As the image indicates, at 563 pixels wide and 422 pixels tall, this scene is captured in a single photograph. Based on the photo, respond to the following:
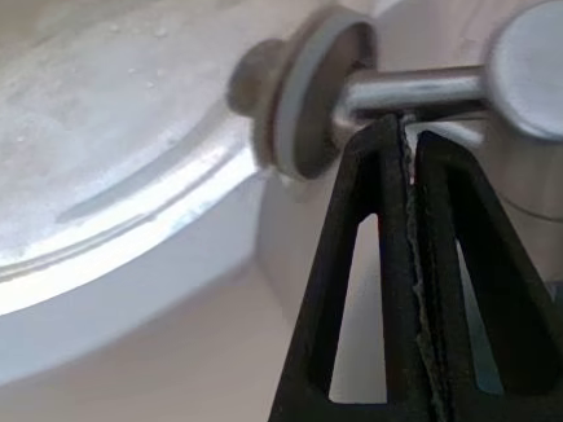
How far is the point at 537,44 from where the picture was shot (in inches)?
4.17

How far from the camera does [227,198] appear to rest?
15.3 cm

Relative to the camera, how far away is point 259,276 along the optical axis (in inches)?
6.11

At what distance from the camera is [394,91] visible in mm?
120

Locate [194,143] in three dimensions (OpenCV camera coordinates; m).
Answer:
(-0.016, -0.013, 0.160)

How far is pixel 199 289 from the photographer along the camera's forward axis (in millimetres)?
147

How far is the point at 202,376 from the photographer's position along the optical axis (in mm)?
173

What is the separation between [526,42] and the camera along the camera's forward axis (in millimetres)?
106

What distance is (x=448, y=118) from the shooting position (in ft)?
0.390

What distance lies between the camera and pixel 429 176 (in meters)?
0.113

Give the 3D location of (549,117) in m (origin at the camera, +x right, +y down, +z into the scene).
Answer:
(0.033, -0.012, 0.102)

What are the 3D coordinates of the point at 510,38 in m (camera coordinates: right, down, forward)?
(0.030, -0.023, 0.107)
